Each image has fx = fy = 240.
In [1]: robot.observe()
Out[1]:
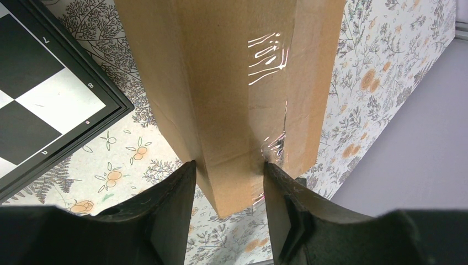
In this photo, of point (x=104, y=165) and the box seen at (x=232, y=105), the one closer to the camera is the box seen at (x=232, y=105).
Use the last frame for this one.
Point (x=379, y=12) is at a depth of 345 mm.
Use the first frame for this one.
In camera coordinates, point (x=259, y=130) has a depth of 127 mm.
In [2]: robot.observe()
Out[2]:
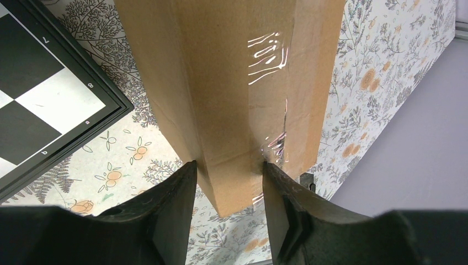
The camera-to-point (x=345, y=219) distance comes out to 41 mm.
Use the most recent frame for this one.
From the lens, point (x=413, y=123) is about 590 mm away.
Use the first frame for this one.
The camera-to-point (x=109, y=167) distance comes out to 227 mm.
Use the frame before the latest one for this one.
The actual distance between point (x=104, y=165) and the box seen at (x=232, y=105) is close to 174 mm.
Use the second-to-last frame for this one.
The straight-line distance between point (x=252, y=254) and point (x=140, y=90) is 470 mm.
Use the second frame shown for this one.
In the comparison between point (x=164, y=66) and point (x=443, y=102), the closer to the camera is point (x=164, y=66).
